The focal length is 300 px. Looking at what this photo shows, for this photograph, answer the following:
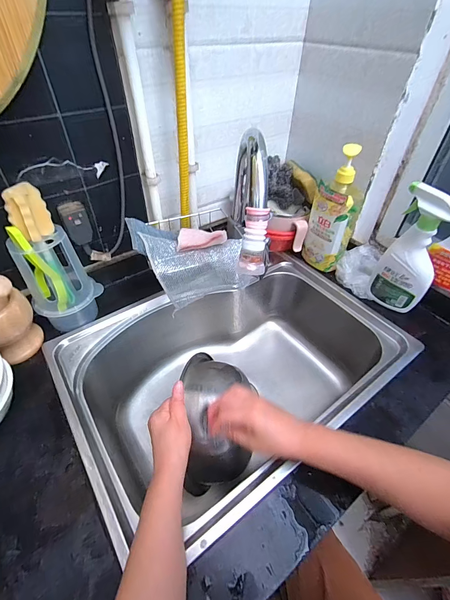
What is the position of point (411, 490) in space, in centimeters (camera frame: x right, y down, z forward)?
(20.1, 20.6, 32.0)

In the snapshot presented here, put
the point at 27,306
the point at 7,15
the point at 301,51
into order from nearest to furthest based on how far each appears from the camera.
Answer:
the point at 7,15 < the point at 27,306 < the point at 301,51

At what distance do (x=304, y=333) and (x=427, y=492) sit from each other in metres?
0.459

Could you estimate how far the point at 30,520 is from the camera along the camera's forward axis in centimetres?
37.5

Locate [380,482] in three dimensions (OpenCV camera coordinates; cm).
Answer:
(17.5, 20.5, 33.3)

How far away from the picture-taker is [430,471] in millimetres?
321

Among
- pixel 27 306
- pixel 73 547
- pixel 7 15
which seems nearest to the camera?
pixel 7 15

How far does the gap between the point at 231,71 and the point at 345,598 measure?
0.898 m

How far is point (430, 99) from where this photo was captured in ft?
1.877

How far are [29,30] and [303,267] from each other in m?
0.604

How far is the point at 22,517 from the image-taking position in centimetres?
37.6

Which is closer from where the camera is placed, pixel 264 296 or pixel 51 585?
pixel 51 585

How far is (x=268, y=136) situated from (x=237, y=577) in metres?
0.805

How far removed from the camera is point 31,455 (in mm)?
421

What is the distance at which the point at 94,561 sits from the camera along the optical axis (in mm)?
341

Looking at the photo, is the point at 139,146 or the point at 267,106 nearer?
the point at 139,146

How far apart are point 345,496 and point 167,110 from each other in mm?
682

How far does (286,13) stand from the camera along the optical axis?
0.572 m

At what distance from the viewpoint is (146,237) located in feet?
1.604

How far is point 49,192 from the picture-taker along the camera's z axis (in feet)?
1.655

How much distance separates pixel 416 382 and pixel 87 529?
1.788 feet

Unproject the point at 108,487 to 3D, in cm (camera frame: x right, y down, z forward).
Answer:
(-15.6, 25.0, 39.5)
